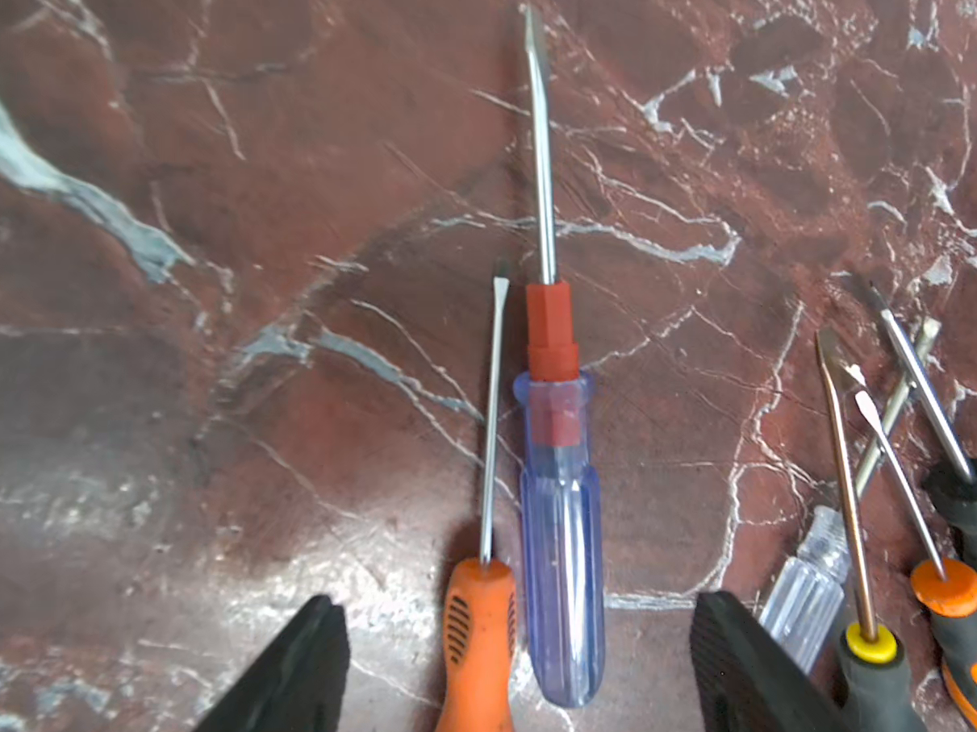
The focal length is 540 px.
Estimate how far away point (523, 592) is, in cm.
15.3
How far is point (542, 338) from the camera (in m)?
0.14
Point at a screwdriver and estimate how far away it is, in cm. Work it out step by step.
Pixel: (560, 486)
Opposite edges: (535, 12), (571, 707)
Span in pixels = √((571 - 535)² + (707 - 12)²) = 696 px
Real span ≈ 17.3 cm
Distance from the camera = focal length × real span / span in pixels = 540 × 17.3 / 696 = 13.4 cm
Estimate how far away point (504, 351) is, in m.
0.14
